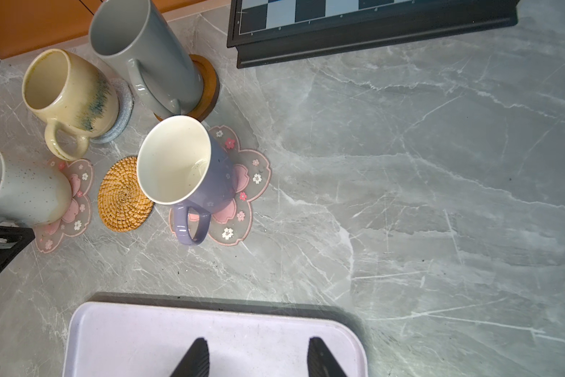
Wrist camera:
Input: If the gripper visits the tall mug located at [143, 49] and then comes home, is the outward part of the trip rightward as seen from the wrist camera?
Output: No.
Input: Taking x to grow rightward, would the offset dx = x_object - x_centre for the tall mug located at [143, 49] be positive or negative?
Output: Negative.
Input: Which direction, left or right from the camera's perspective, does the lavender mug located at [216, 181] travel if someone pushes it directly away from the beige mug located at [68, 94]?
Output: Right.
